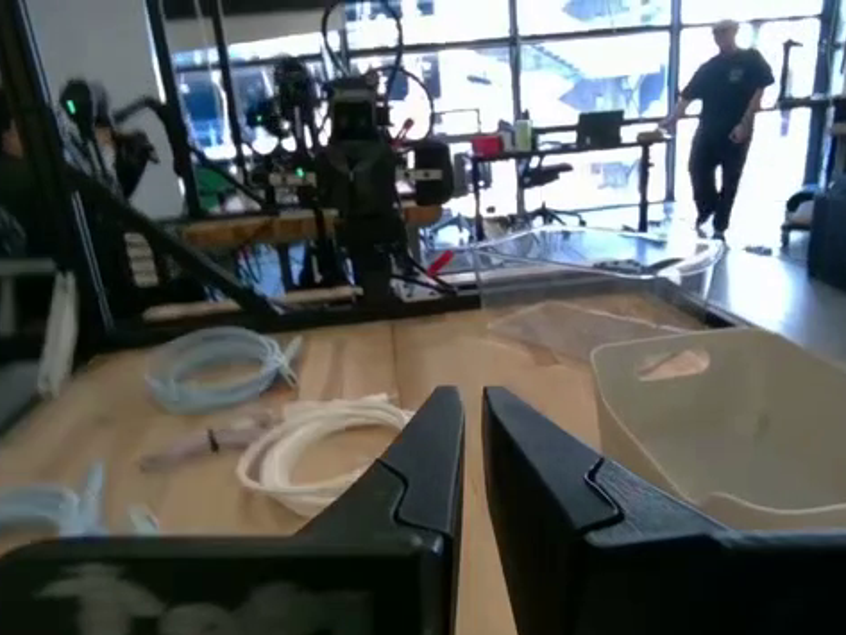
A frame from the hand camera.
> I need the distance between the fingertips and the white bin located at <786, 444>. Give it in centimetres. Number only.
38
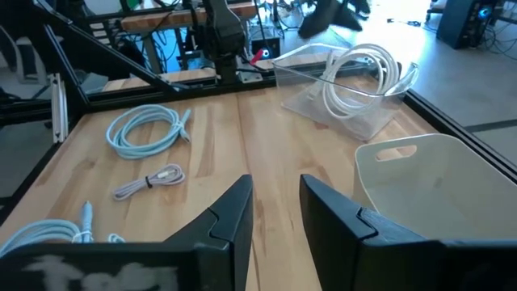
> I need the distance between the fingertips and the white bin located at <437, 189>. Give it in centimetres. Number only.
35
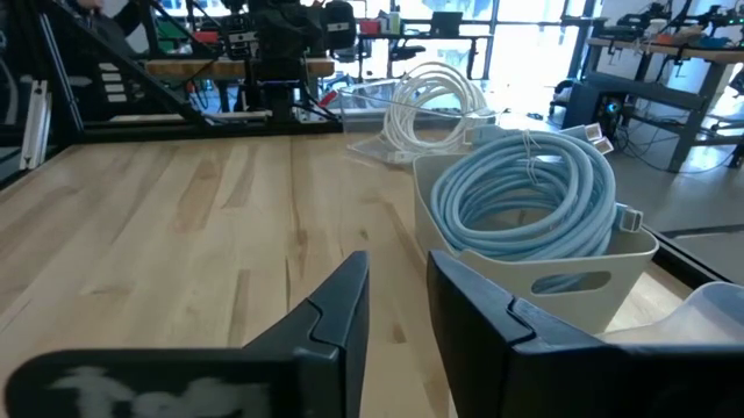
> I need the distance between the fingertips and the white bin located at <585, 308>. Give it in centimetres. Number only.
22
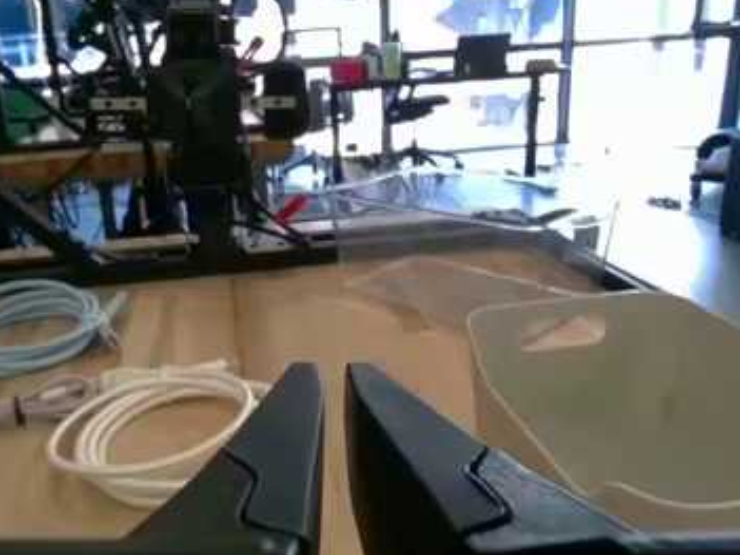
> I need the distance between the fingertips and the white bin located at <644, 402>. Give it in centimetres. Number only.
39
